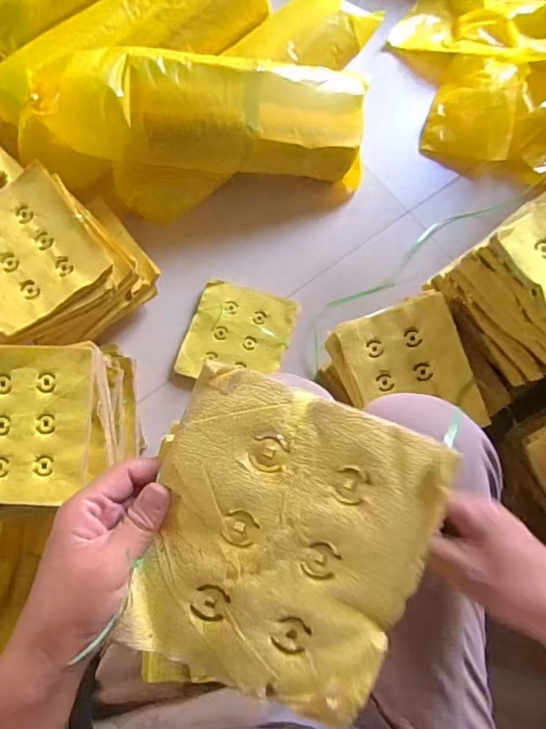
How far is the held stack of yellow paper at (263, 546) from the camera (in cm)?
30.6
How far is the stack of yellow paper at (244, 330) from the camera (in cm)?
86.7
